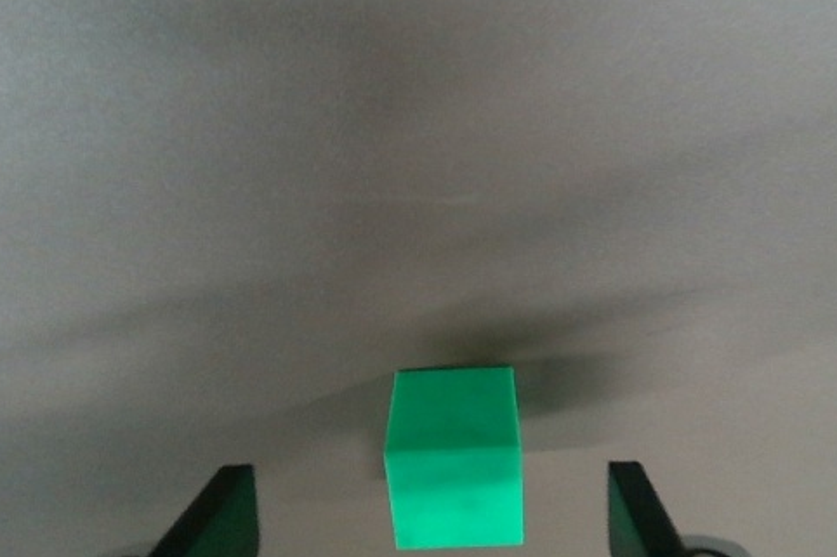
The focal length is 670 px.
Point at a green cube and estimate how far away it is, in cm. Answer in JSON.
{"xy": [459, 455], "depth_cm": 17.1}
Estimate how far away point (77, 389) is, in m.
0.203
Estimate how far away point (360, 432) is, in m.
0.212
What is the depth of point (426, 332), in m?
0.197
